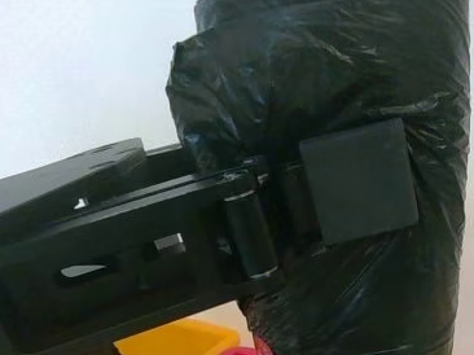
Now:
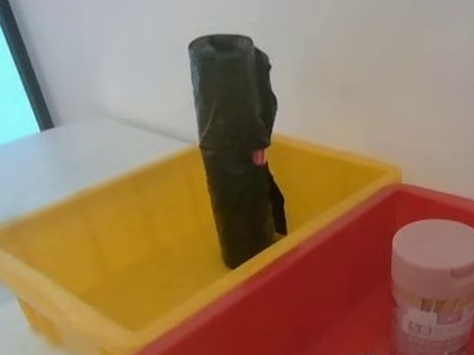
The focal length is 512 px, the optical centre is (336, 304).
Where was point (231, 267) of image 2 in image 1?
out of view
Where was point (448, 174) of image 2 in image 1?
hidden
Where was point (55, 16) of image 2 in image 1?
out of view
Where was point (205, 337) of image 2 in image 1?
out of view
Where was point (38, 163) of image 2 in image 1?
out of view
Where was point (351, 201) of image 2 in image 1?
out of view
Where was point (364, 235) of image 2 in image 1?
out of view
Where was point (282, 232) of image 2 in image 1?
out of view
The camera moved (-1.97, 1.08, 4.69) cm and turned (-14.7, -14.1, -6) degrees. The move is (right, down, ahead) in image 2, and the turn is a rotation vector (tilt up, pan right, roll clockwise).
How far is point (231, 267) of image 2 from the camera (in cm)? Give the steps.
In image 1: out of view, so can't triangulate
Depth by eye ≈ 40.3 cm
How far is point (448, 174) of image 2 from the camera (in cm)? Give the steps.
In image 1: hidden, so can't triangulate
Depth by eye ≈ 44.3 cm
